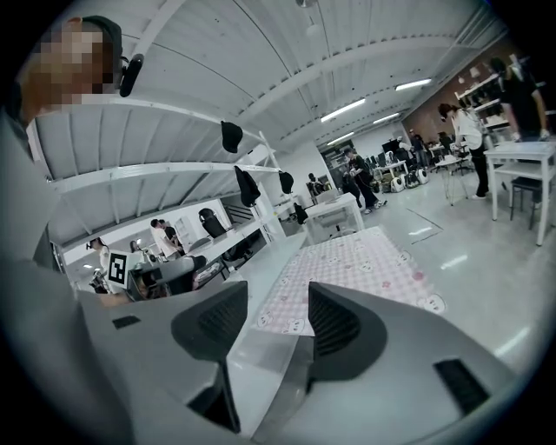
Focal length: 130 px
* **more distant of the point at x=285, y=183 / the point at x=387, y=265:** the point at x=285, y=183
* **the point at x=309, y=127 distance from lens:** 342 centimetres
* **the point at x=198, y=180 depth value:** 80 centimetres
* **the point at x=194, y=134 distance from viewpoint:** 83 centimetres
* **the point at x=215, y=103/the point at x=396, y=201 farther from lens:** the point at x=396, y=201
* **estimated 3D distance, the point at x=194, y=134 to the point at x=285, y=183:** 104 centimetres
